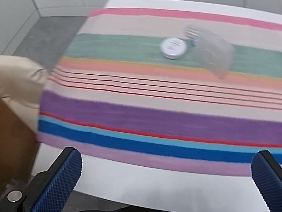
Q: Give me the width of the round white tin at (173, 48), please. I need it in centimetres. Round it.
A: 6 centimetres
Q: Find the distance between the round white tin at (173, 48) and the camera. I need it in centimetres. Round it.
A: 48 centimetres
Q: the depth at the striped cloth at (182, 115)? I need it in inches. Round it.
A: 16 inches
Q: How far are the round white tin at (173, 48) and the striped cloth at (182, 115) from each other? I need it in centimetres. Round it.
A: 16 centimetres
